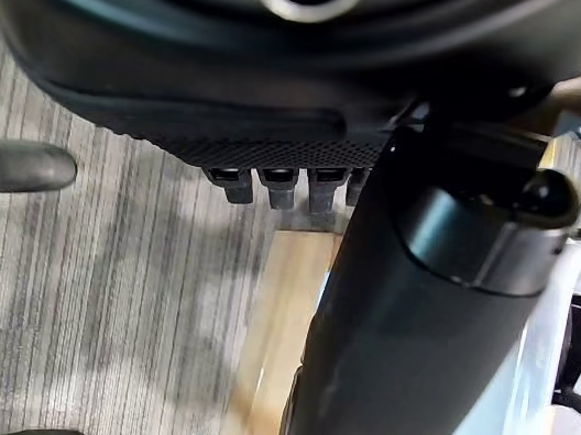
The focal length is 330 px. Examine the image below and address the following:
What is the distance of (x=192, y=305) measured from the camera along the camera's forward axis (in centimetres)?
58.1

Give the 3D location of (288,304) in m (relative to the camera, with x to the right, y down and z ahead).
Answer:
(-0.002, 0.151, 0.574)

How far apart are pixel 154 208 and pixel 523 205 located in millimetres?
552

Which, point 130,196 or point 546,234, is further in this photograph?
point 130,196

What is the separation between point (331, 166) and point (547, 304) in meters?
0.27

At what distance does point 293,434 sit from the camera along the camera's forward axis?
0.351 ft

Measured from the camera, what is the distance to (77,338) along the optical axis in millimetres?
502

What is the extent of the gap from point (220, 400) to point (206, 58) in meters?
0.67

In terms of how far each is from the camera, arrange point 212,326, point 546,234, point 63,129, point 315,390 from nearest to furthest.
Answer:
point 546,234, point 315,390, point 63,129, point 212,326

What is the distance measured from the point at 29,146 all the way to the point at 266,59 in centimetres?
54.0

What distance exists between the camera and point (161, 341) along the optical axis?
55.6 centimetres

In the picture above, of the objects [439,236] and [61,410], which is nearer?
[439,236]

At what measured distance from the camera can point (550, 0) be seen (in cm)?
4.0

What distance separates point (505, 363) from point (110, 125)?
342 millimetres

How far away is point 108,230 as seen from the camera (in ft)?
1.70

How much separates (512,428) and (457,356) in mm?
287

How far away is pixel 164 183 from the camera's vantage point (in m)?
0.56

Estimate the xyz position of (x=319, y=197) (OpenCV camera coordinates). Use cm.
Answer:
(1.5, -1.0, 16.9)

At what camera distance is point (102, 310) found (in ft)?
1.69

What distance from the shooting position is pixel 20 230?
46.6 centimetres

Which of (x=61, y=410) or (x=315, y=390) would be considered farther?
(x=61, y=410)

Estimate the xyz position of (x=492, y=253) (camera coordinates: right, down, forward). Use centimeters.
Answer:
(3.8, 0.7, 6.2)

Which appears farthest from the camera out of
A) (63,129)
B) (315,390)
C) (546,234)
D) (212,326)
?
(212,326)
